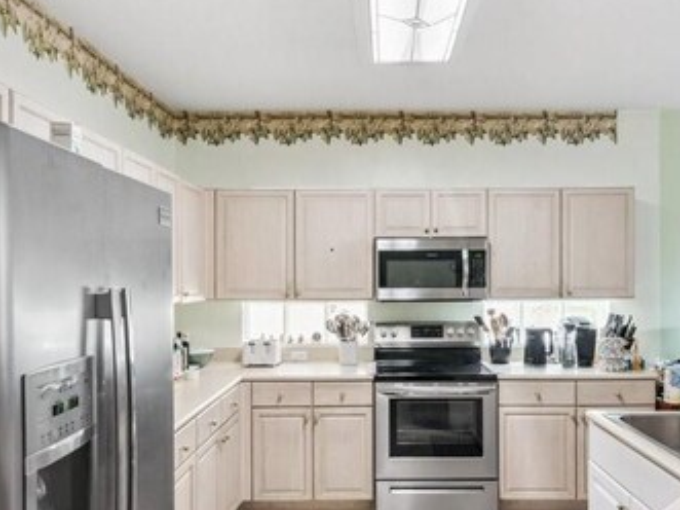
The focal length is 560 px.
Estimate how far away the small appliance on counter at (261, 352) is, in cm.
395.5
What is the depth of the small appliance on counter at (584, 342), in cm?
395.7
